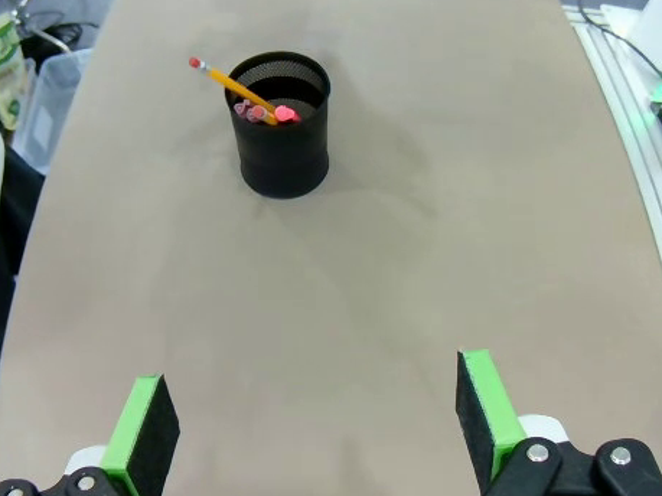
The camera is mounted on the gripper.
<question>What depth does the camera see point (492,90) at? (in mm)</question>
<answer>Its depth is about 525 mm.</answer>
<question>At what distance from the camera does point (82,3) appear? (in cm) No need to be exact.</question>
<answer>That's 194 cm.</answer>
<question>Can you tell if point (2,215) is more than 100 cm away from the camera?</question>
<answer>no</answer>
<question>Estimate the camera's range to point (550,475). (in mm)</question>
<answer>91 mm.</answer>
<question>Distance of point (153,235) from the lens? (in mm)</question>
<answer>443 mm, roughly.</answer>
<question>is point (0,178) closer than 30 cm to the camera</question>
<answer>no</answer>
